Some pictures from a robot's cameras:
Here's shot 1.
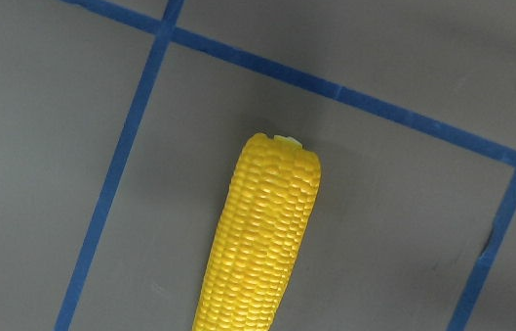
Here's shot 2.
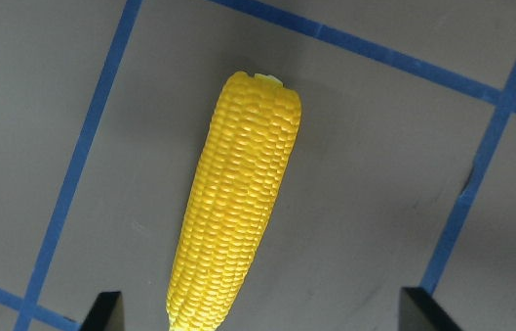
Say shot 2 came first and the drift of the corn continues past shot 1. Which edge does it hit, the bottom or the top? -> the bottom
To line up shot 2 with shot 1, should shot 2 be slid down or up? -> down
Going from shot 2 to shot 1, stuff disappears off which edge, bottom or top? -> bottom
